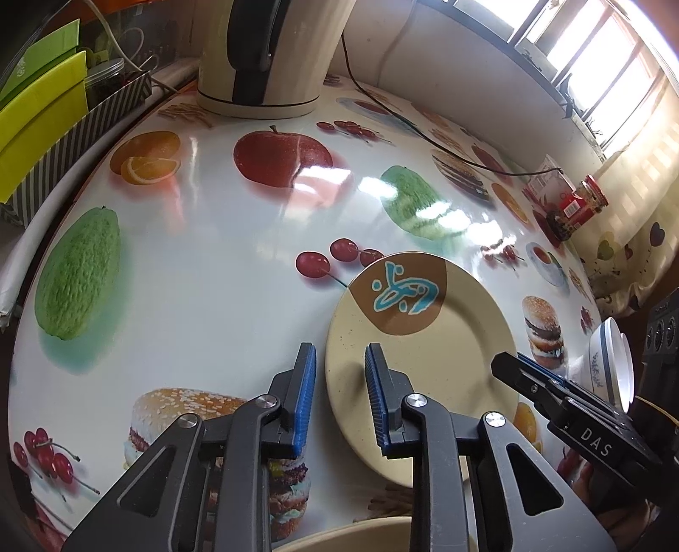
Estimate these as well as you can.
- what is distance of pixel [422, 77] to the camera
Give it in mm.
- approximately 338 mm
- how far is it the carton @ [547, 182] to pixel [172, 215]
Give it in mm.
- approximately 570 mm
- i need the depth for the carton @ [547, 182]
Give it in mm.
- approximately 350 mm
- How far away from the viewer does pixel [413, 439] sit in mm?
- approximately 62 mm
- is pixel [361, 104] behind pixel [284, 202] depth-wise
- yes
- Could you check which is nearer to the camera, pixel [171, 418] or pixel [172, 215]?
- pixel [171, 418]
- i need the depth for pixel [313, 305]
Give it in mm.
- approximately 142 mm
